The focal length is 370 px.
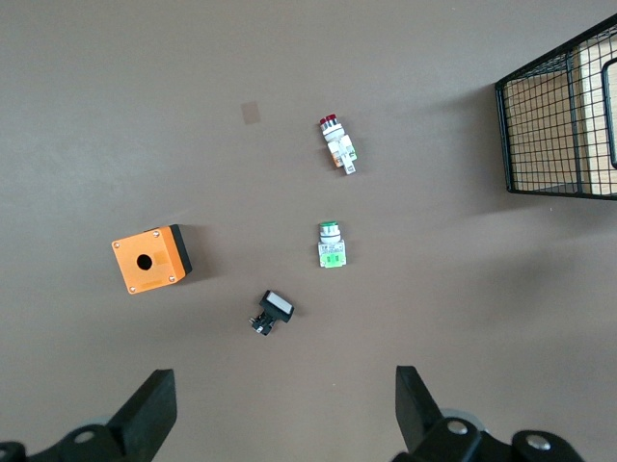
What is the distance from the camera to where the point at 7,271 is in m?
0.57

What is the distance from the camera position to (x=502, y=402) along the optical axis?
0.59 m

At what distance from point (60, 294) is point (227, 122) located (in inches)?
14.67

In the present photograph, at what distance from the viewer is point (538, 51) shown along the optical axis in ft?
1.67

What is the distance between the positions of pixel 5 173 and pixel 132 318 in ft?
0.93

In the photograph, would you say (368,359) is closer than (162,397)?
No

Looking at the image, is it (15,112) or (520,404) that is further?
(520,404)

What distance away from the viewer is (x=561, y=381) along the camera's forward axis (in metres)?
0.58

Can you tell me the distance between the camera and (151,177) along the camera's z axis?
0.55 metres

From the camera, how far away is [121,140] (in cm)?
53.7

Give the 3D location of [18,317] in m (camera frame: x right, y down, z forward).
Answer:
(-0.461, 0.129, 0.583)

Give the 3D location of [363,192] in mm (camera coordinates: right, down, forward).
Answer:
(76, -63, 543)

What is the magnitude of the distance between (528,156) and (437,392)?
378 millimetres

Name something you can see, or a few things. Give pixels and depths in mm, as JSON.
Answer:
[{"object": "red button", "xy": [337, 144], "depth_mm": 501}, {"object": "green-tipped switch", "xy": [332, 245], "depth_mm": 530}]

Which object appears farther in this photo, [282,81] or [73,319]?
[73,319]

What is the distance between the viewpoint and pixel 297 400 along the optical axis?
0.60 metres

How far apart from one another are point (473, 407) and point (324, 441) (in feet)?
0.81

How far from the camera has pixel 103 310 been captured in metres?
0.58
